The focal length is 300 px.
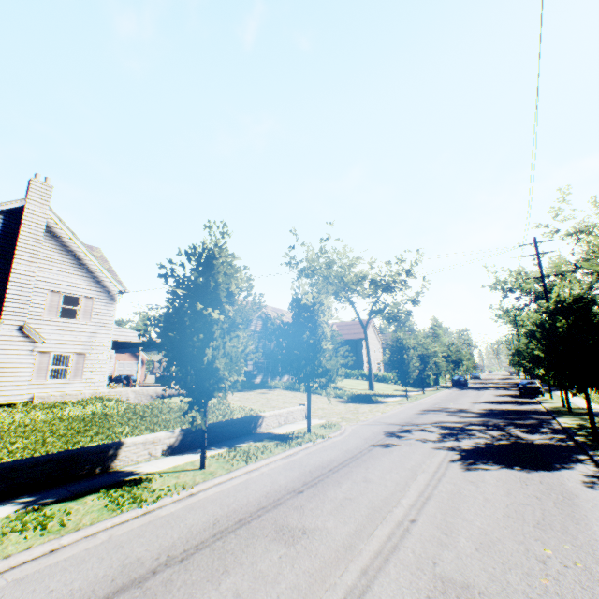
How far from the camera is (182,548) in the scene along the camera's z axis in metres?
5.11

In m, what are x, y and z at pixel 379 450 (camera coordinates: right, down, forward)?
(2.96, 5.59, 11.08)

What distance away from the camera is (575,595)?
394 cm

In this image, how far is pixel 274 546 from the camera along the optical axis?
5148 mm

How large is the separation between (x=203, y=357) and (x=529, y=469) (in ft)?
33.8

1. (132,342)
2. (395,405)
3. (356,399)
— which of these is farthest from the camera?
(356,399)

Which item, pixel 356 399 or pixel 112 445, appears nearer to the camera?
pixel 112 445

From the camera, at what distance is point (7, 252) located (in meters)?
16.1

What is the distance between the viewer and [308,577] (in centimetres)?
437

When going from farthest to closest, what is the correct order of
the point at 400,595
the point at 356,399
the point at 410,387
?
1. the point at 410,387
2. the point at 356,399
3. the point at 400,595

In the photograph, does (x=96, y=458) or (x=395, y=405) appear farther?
(x=395, y=405)

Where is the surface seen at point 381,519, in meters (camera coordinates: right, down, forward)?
(1.64, 4.41, 5.99)

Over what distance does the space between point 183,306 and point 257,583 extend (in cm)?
745

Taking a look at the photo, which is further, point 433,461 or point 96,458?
point 433,461

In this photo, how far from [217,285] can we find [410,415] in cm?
1590

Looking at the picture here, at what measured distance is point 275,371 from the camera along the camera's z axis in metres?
38.9

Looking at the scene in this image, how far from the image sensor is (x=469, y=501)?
22.2ft

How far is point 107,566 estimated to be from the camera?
468 cm

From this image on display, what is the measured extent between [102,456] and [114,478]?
1.07 m

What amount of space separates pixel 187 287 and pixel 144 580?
680 cm

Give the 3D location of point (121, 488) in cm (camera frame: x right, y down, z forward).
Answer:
(-446, 472, 750)

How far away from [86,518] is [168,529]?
1.74m

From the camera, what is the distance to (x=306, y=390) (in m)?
14.8
